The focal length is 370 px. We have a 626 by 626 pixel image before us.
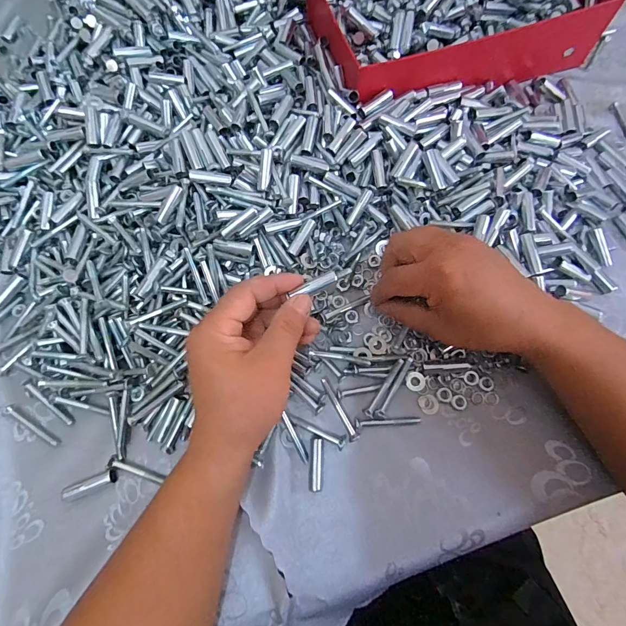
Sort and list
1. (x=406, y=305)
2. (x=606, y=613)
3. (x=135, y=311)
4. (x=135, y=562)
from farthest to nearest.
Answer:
1. (x=606, y=613)
2. (x=135, y=311)
3. (x=406, y=305)
4. (x=135, y=562)

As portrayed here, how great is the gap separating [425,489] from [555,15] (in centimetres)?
51.1

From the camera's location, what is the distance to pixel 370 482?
1.040ft

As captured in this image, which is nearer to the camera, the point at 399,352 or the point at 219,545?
the point at 219,545

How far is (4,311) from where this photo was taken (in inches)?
14.12

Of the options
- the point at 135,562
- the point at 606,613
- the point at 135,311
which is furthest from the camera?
the point at 606,613

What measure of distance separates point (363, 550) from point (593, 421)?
8.03 inches

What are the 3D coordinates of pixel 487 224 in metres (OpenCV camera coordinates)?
(0.163, -0.084, 0.339)

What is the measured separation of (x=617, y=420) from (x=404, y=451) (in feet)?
0.520

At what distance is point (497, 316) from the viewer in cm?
25.9

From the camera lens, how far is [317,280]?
28.7cm

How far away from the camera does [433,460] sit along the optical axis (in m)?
0.319

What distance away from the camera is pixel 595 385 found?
275mm

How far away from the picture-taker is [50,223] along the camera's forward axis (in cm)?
36.6

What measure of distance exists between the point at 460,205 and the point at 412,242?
0.100 meters

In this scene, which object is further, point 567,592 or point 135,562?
point 567,592

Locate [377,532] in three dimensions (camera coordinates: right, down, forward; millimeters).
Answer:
(51, 171, 308)

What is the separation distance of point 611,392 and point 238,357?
26.7 centimetres

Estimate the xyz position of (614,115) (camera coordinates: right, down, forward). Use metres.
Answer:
(0.346, -0.228, 0.404)

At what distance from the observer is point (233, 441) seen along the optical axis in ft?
0.804

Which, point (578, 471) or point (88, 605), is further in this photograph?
point (578, 471)

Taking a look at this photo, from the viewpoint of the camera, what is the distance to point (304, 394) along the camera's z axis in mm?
332

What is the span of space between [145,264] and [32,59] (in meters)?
0.312
